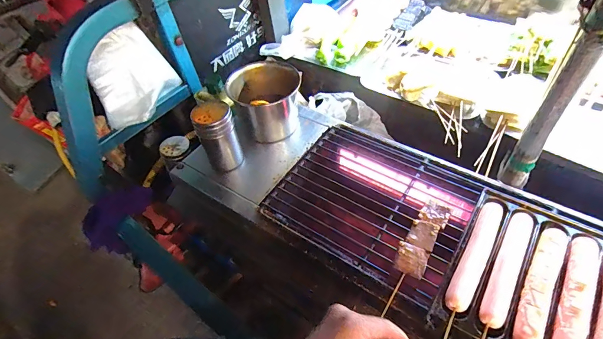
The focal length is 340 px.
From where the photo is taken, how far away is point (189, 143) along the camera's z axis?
2.360 feet

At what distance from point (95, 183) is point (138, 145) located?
518 millimetres

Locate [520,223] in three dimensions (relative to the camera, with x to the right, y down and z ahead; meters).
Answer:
(0.299, 0.074, 0.466)

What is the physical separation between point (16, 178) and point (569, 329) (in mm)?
2213

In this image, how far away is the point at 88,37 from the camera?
1.802 ft

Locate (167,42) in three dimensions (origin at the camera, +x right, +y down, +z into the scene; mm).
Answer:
(-271, -255, 689)

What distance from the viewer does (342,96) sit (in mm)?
786

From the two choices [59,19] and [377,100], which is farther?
[59,19]

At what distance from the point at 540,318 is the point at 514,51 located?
0.566 meters

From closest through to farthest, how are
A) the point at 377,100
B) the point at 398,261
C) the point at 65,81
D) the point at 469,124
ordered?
the point at 398,261 → the point at 65,81 → the point at 469,124 → the point at 377,100

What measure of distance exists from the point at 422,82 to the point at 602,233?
378 mm

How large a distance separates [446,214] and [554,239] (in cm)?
13.2

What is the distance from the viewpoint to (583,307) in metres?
0.384

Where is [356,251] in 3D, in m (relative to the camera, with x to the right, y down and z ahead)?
(0.080, 0.120, 0.498)

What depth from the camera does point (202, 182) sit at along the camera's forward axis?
2.151 feet

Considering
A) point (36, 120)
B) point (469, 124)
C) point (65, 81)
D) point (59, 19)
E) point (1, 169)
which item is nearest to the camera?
point (65, 81)

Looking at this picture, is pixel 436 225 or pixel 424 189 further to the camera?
pixel 424 189

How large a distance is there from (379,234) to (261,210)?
0.614 ft

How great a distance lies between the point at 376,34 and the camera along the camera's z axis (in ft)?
2.844

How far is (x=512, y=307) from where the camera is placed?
40.0cm

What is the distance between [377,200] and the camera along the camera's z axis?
21.65 inches

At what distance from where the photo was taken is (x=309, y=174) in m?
0.597

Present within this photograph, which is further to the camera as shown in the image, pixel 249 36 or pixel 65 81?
pixel 249 36
